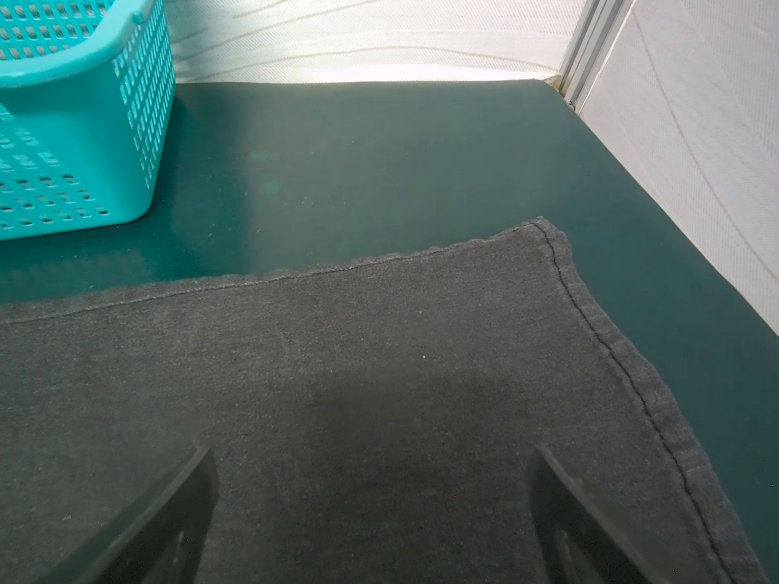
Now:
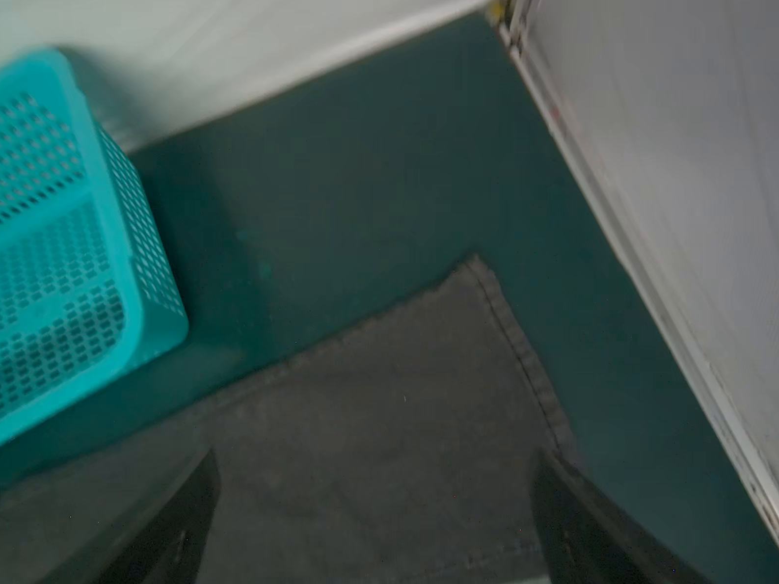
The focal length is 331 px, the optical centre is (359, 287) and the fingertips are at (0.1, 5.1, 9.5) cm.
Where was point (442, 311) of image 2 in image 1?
[492, 262]
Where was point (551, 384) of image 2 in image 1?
[661, 383]
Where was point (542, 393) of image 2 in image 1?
[645, 392]
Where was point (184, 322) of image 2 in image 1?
[146, 200]
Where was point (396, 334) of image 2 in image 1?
[426, 275]
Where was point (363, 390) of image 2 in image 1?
[363, 327]
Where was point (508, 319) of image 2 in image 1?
[583, 295]
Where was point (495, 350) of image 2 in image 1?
[565, 326]
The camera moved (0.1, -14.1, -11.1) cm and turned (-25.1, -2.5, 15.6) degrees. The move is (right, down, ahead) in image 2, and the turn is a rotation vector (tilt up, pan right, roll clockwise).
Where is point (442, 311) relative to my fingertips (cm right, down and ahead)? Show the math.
In image 1: (492, 262)
Lens distortion: small
With the camera's turn undone = (492, 262) rotated by (25.1, 2.5, -15.6) degrees = (498, 52)
Shift in y = 52 - 311 = -259 px
Pixels from centre = 52 - 287 = -235 px
Depth = (focal length * move down - pixels from centre * move ahead) / shift = (331 * (-14.1) - (-235) * (-11.1)) / (-259) = (-4667.1 - 2608.5) / (-259) = -7275.6 / (-259) = 28.1 cm
Right of the camera = (x - centre x) * depth / focal length = (442 - 359) * 28.1 / 331 = 7.0 cm
Down from the camera = (y - centre y) * depth / focal length = (311 - 287) * 28.1 / 331 = 2.0 cm
From the fingertips = (right, down, depth) - fingertips = (7.0, 2.0, 28.1) - (0.1, 5.1, 9.5) = (6.9, -3.1, 18.6) cm
Would the fingertips close on that exact spot? no
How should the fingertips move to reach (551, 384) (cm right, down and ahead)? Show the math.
In image 1: (661, 383)
Lens distortion: small
With the camera's turn undone = (661, 383) rotated by (25.1, 2.5, -15.6) degrees = (692, 145)
Shift in y = 145 - 384 = -239 px
Pixels from centre = 145 - 287 = -142 px
Depth = (focal length * move down - pixels from centre * move ahead) / shift = (331 * (-14.1) - (-142) * (-11.1)) / (-239) = (-4667.1 - 1576.2) / (-239) = -6243.3 / (-239) = 26.1 cm
Right of the camera ~ 15.1 cm
Down from the camera ~ 7.2 cm
From the fingertips = (right, down, depth) - fingertips = (15.1, 7.2, 26.1) - (0.1, 5.1, 9.5) = (15.0, 2.1, 16.6) cm
Would the fingertips close on that exact spot? no
